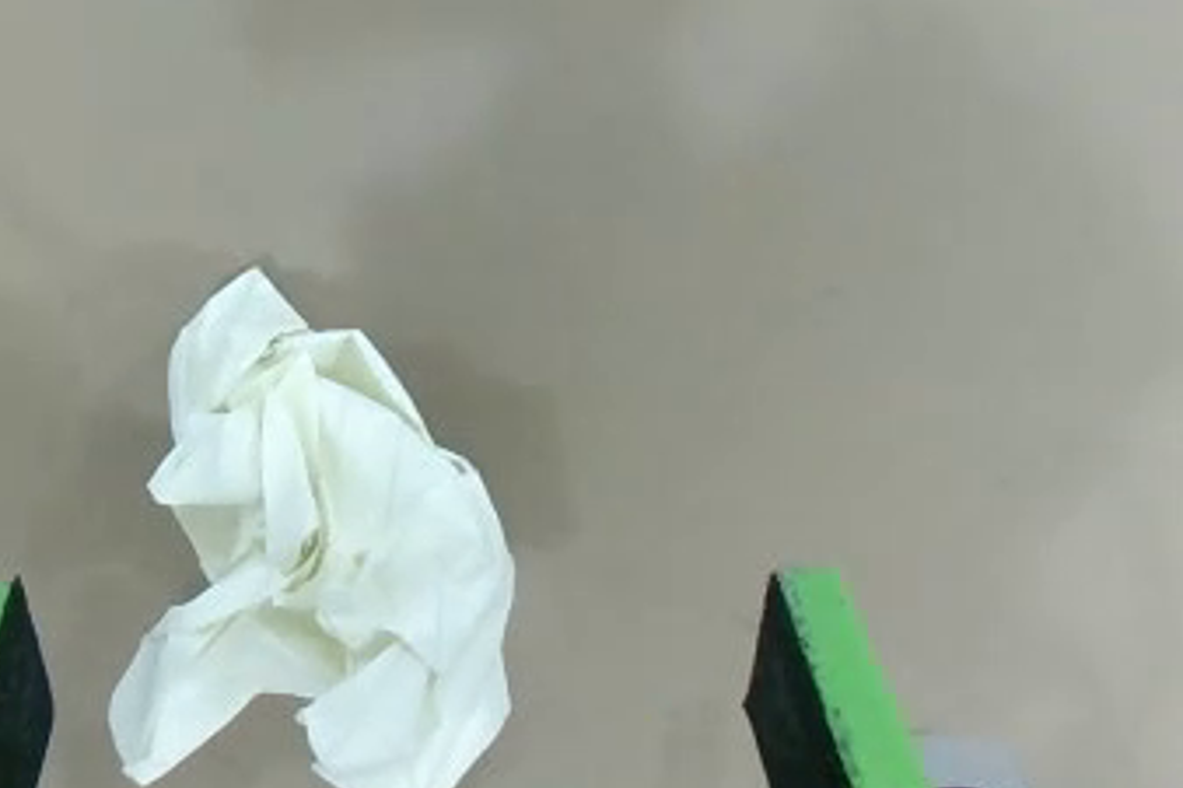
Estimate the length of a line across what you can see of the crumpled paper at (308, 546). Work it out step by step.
Real size ≈ 4.2 cm
Edge pixels: (176, 524), (511, 581)
Apparent size = √((511 - 176)² + (581 - 524)²) = 340 px
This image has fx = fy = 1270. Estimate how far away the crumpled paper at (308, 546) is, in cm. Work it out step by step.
Depth = focal length × real size / apparent size = 1270 × 4.2 / 340 = 15.7 cm
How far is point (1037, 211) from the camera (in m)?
0.16
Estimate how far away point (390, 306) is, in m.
0.17
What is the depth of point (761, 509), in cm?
17.3
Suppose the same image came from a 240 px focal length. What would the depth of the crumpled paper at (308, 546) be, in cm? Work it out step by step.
Depth = focal length × real size / apparent size = 240 × 4.2 / 340 = 3.0 cm
